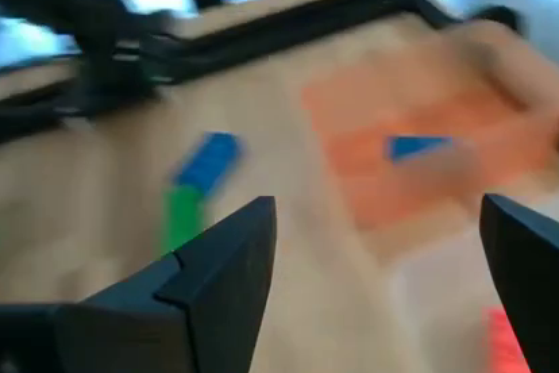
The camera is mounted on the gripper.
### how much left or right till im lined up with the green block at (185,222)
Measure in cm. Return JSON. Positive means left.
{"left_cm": 12.7}

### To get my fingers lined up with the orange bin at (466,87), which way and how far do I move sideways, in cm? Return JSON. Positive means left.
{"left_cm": -10.6}

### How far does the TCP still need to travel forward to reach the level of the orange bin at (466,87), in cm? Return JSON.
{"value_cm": 31.0}

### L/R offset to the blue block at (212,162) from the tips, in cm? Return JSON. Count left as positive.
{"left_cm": 12.4}

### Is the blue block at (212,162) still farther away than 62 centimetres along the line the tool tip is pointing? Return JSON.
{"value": false}

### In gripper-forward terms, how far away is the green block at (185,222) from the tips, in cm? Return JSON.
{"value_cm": 18.3}

